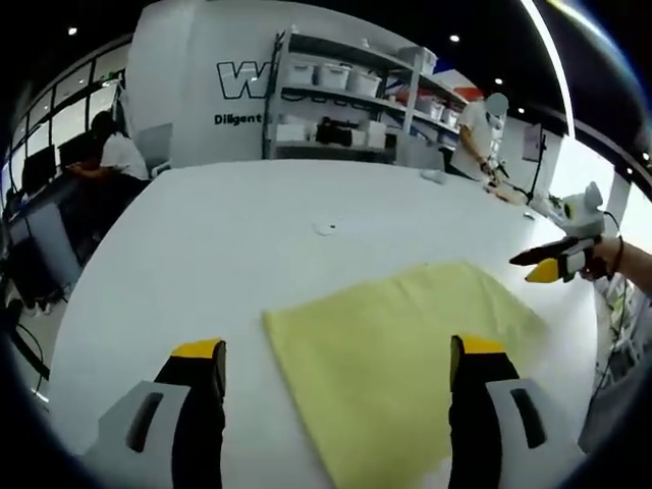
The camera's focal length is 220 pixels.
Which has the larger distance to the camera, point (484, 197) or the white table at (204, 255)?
Point (484, 197).
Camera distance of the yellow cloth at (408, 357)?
0.182 meters.
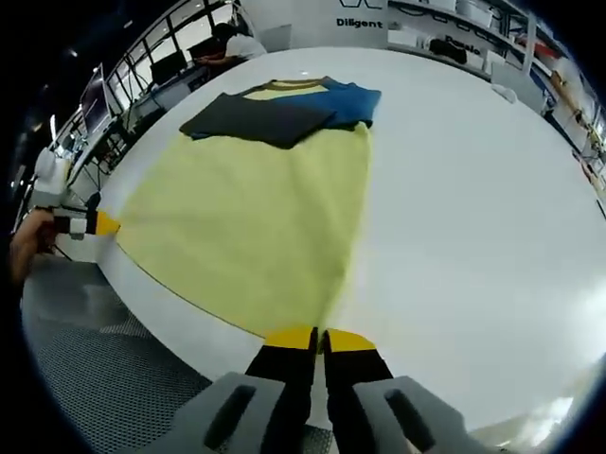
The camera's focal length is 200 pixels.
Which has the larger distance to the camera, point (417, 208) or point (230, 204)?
Point (230, 204).
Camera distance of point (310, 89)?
0.289 meters.
